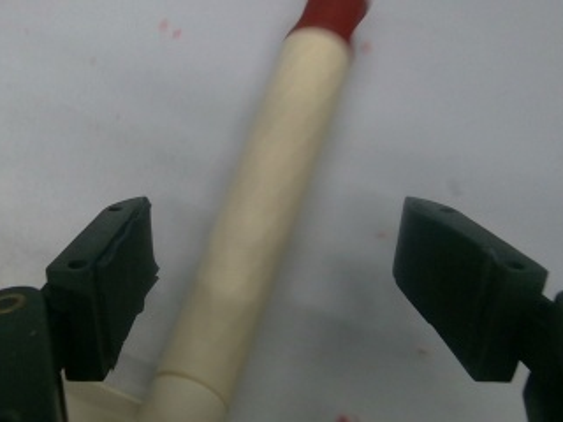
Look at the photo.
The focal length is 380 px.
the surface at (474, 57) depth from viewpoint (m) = 0.154
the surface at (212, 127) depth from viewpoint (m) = 0.129
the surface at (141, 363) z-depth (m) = 0.104
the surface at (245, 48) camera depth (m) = 0.140
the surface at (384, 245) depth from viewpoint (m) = 0.126
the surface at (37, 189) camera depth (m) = 0.114
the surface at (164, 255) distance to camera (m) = 0.114
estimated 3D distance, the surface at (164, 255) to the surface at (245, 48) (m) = 0.082
